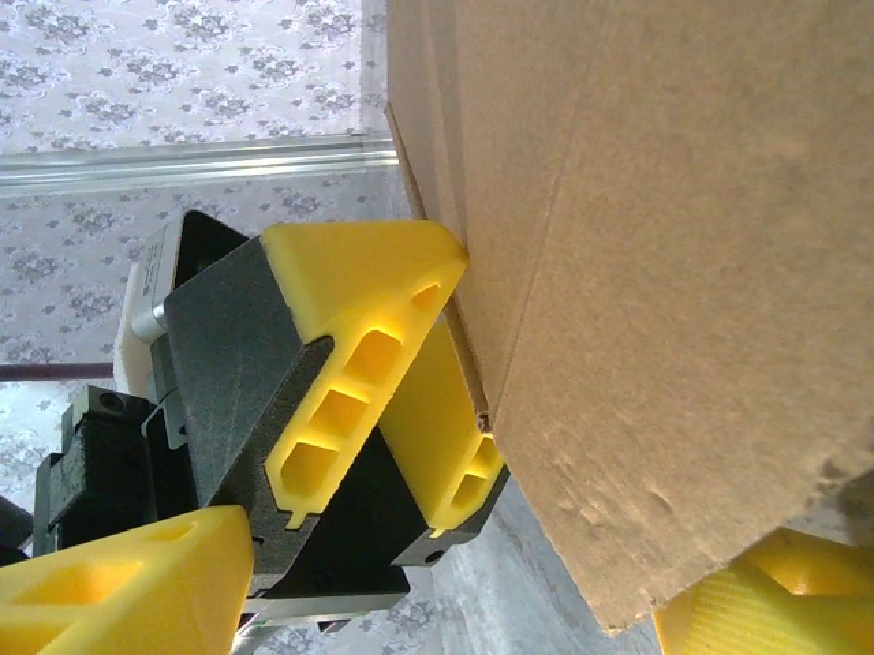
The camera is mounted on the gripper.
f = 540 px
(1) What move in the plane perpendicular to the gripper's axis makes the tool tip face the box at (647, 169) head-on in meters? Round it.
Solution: right 0.02 and up 0.06
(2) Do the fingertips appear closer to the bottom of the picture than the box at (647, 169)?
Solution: yes
